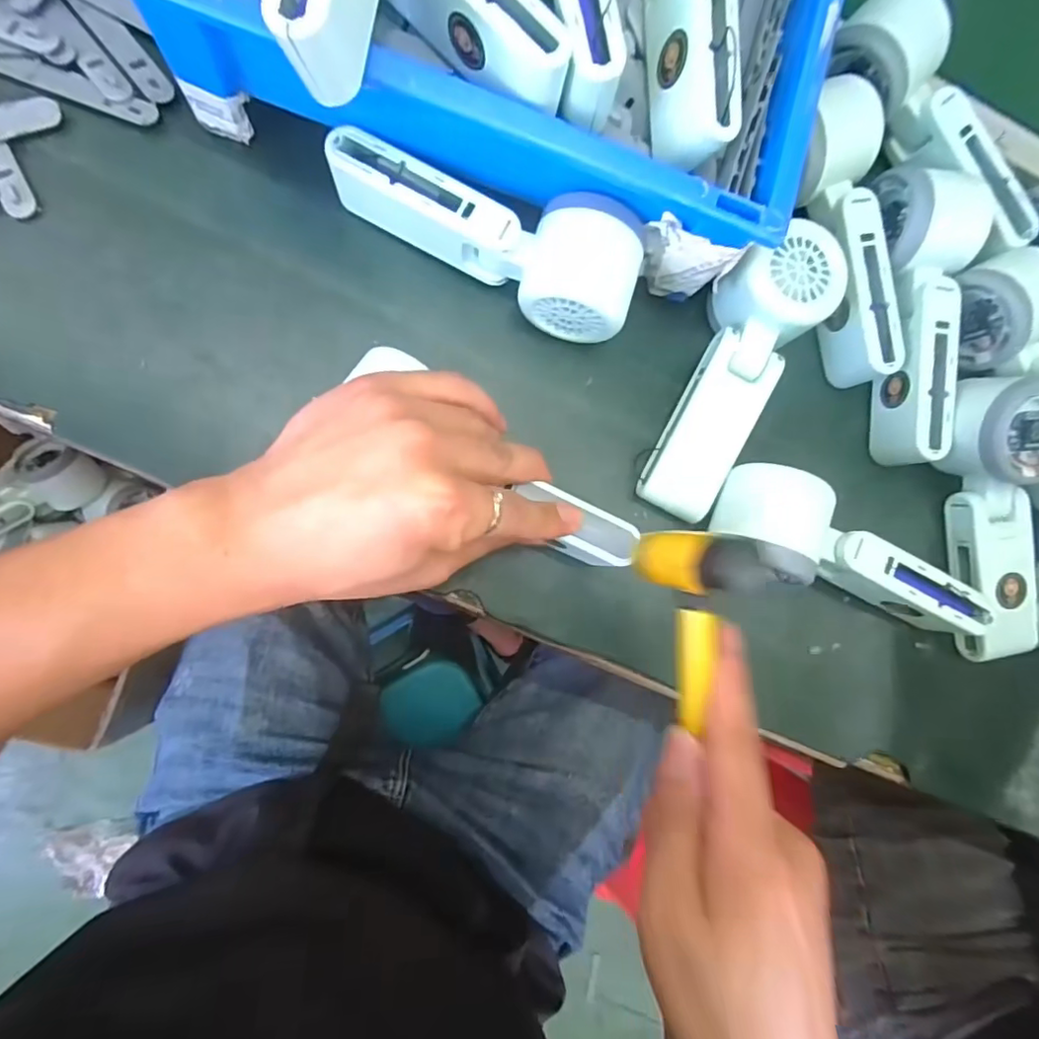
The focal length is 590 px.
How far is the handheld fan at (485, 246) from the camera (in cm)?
31.0
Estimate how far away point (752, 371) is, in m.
0.303
